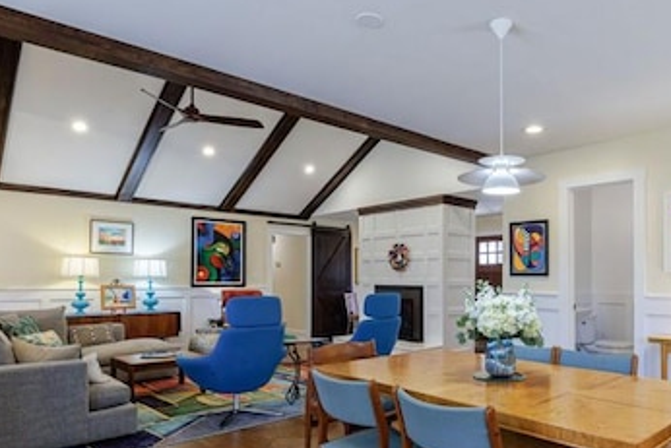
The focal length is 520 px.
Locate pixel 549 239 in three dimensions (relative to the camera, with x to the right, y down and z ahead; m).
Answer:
(2.10, 0.15, 4.82)

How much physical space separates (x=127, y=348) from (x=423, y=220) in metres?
3.86

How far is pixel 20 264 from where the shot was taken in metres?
7.63

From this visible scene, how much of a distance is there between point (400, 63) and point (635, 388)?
2.27 metres

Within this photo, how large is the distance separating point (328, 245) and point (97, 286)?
3610 mm

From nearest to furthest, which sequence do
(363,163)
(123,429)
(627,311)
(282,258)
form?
(123,429)
(627,311)
(363,163)
(282,258)

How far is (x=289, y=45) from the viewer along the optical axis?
3.16 m

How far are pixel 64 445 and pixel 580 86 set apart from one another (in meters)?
4.25

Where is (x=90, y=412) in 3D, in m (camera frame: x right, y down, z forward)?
(-1.68, 1.36, 4.03)

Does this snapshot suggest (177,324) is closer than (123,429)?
No

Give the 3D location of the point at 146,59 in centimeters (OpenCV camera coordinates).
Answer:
(-102, -91, 339)

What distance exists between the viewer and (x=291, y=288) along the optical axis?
10359 mm

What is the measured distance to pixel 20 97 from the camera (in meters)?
6.42

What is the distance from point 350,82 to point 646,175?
2.60 m

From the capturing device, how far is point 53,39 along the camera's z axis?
10.4 feet

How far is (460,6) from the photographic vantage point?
2550 mm

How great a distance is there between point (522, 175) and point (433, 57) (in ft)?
2.93

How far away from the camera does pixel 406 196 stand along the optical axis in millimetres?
7484

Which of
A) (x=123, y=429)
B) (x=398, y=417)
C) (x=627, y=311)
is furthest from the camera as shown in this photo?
(x=627, y=311)

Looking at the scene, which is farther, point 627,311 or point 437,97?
point 627,311

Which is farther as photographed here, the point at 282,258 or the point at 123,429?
the point at 282,258

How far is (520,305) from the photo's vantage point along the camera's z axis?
7.51 ft

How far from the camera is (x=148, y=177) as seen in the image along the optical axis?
26.3 feet
